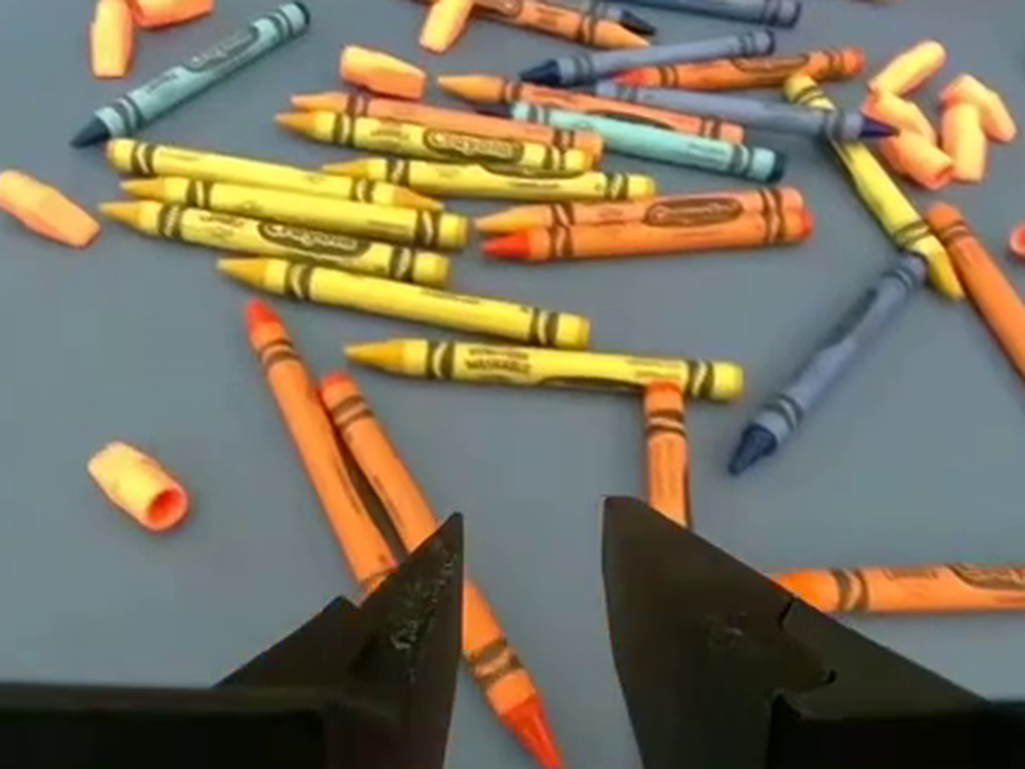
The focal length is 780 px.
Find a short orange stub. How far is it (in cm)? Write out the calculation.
Position in the image: (137, 485)
Edges: (119, 508), (159, 463)
Apparent size = sqrt((159 - 119)^2 + (508 - 463)^2) = 60 px
Real size ≈ 1.1 cm
Distance from the camera = focal length * real size / apparent size = 780 * 1.1 / 60 = 14.3 cm
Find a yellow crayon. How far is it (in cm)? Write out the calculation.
Position in the image: (323, 285)
Edges: (218, 265), (589, 335)
Apparent size = sqrt((589 - 218)^2 + (335 - 265)^2) = 378 px
Real size ≈ 9.3 cm
Distance from the camera = focal length * real size / apparent size = 780 * 9.3 / 378 = 19.2 cm
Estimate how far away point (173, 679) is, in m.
0.141
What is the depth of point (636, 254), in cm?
20.7
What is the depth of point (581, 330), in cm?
18.5
